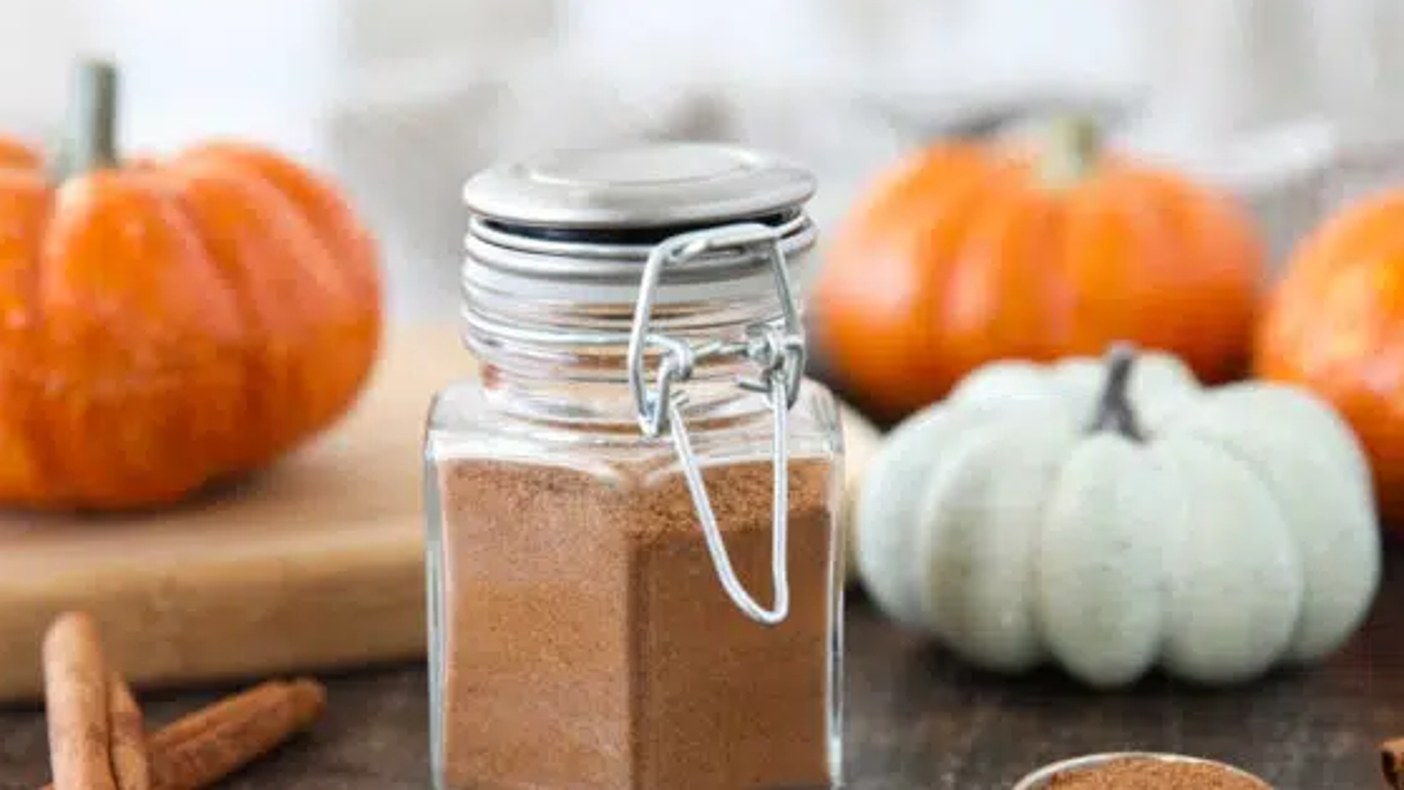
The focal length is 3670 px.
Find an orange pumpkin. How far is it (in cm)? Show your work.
Position in the image: (1030, 270)
Endpoints: (813, 290), (1256, 250)
Size in the image = √((1256 − 813)² + (290 − 250)²) = 445 px
Physical size ≈ 8.4 cm
Depth = focal length × physical size ÷ size in the image = 3670 × 8.4 ÷ 445 = 69.3 cm
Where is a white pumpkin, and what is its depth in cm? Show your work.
Position in the image: (1123, 524)
Endpoints: (856, 509), (1375, 534)
Size in the image = √((1375 − 856)² + (534 − 509)²) = 520 px
Physical size ≈ 7.9 cm
Depth = focal length × physical size ÷ size in the image = 3670 × 7.9 ÷ 520 = 55.8 cm
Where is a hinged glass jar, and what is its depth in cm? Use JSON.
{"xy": [637, 501], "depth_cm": 49.1}
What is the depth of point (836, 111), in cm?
84.6
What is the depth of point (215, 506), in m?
0.603
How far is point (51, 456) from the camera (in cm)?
58.2
